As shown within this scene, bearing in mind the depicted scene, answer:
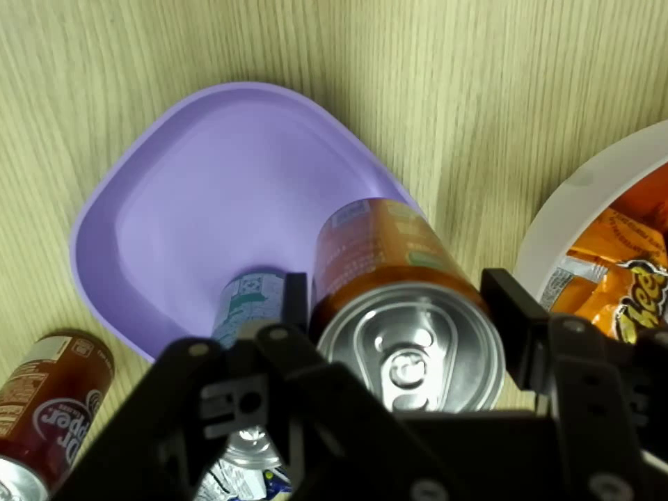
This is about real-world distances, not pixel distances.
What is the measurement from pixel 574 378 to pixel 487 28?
0.725 feet

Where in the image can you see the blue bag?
[235,483]

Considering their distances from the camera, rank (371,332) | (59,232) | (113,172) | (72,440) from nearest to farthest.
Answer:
(371,332) → (113,172) → (72,440) → (59,232)

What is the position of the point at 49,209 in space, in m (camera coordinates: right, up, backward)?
(-0.170, 0.025, -0.293)

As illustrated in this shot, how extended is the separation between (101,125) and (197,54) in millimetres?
67

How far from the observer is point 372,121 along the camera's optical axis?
28.3 cm

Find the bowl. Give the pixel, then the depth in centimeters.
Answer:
(569, 202), 24.3 centimeters

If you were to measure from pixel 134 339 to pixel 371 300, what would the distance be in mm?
215

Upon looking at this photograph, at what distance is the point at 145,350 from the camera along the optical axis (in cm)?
30.7

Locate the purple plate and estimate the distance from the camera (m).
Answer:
[200,209], 0.298 m

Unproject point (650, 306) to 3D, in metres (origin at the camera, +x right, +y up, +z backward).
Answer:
(0.161, -0.029, -0.271)

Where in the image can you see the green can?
[250, 303]

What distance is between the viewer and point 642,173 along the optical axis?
213 millimetres

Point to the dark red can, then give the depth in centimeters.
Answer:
(37, 403), 27.0 centimeters

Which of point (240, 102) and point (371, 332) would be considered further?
point (240, 102)

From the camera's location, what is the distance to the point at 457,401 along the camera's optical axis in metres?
0.153

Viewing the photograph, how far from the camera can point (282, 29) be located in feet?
0.847

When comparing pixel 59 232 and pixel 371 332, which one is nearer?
pixel 371 332

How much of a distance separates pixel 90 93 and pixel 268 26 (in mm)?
102

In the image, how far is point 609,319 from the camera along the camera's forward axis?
28.5cm

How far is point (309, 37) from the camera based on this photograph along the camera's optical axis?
0.857 feet

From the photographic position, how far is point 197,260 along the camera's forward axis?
313 millimetres
